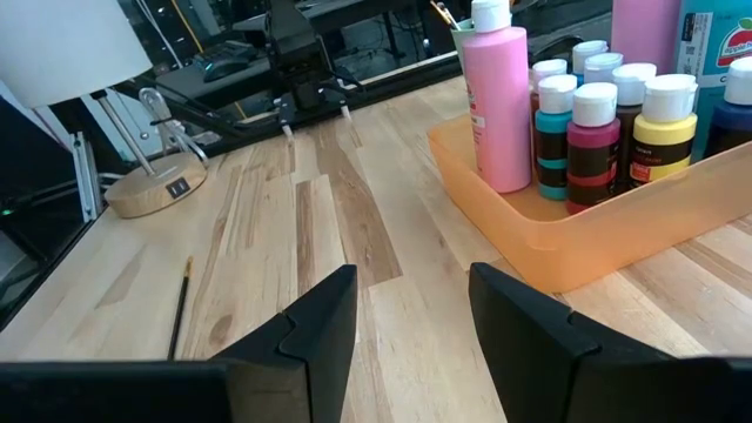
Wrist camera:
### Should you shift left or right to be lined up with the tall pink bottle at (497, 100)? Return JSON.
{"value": "right"}

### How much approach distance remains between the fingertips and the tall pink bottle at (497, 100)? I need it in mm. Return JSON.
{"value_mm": 224}

